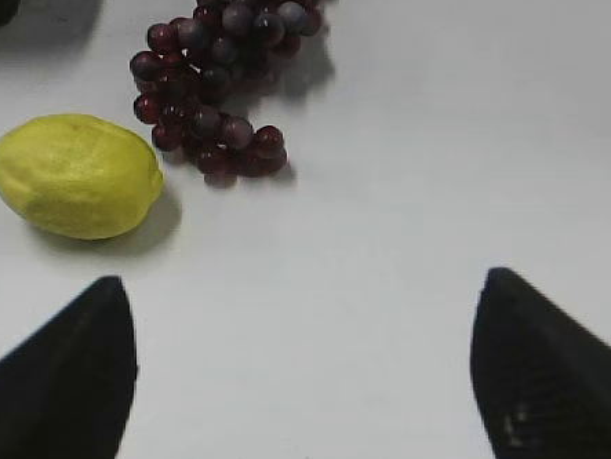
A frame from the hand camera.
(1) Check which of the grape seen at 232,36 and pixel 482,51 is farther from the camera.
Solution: pixel 482,51
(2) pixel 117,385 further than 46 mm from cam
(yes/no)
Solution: yes
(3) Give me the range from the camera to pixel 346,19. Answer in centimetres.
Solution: approximately 49.0 cm
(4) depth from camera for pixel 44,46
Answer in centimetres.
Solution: approximately 46.7 cm
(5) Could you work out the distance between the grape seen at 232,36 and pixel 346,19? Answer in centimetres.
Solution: approximately 12.7 cm
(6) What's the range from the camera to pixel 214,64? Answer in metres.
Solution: approximately 0.401 m
